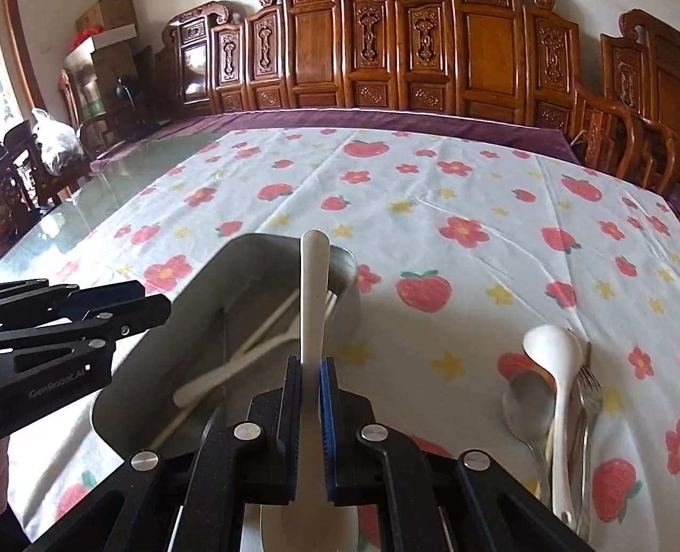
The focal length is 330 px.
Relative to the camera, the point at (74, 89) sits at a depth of 116.7 centimeters.
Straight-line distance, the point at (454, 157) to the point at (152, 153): 74.2 centimeters.
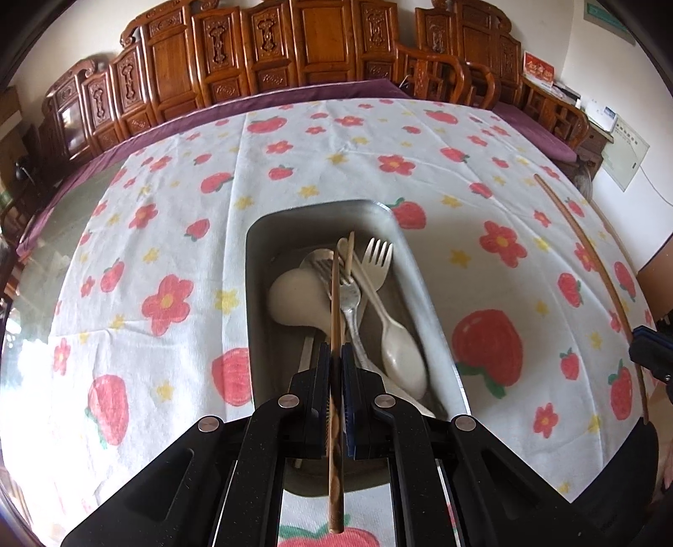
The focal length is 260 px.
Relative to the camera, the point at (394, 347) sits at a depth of 18.3 centimeters.
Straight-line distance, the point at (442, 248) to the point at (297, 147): 27.4 centimeters.
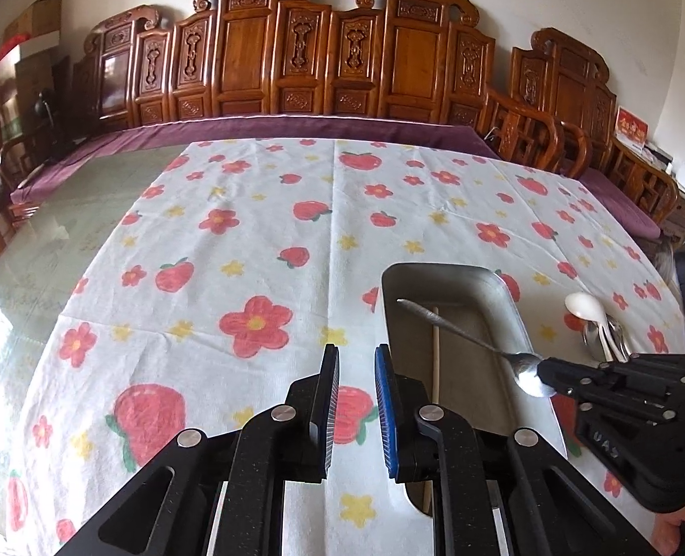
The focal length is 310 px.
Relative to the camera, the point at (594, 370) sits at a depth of 13.9 centimeters.
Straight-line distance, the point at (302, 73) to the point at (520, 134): 85.9 centimeters.
